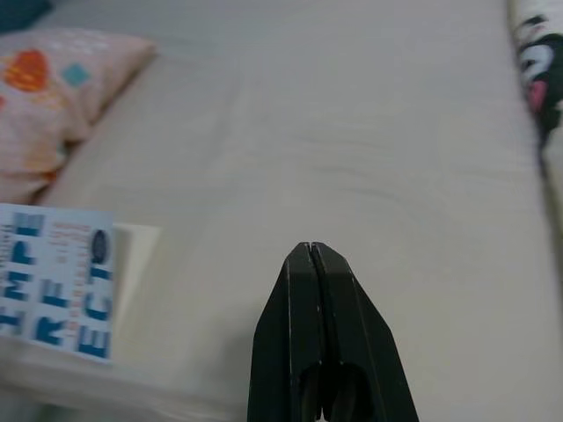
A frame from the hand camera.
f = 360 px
Query: the depth at pixel (126,246)?
Result: 395mm.
Query: the depth at pixel (354,405)?
Result: 66mm.
Query: the depth at pixel (490,85)?
Result: 488mm.
Query: the depth at pixel (63,375)?
Result: 350mm.
Query: the depth at pixel (512,339)?
Result: 291mm.
